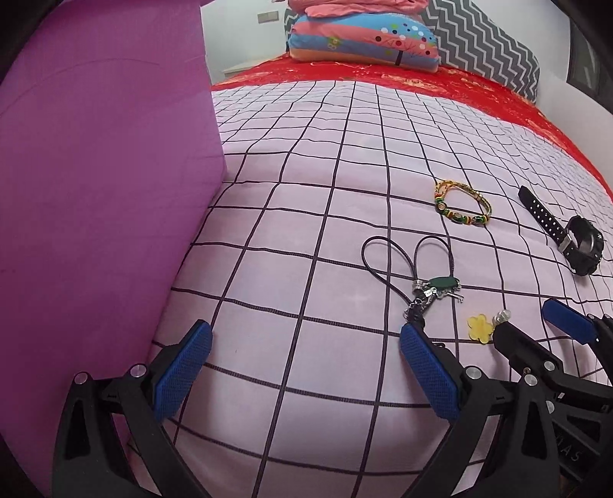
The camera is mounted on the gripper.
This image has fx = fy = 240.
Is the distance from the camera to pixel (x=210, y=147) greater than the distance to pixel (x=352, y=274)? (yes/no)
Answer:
yes
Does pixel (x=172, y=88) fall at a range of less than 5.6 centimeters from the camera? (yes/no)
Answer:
no
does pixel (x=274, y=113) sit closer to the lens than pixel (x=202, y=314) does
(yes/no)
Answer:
no
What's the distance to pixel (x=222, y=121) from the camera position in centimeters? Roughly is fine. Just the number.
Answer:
31
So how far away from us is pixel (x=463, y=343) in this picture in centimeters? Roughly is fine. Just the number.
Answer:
11
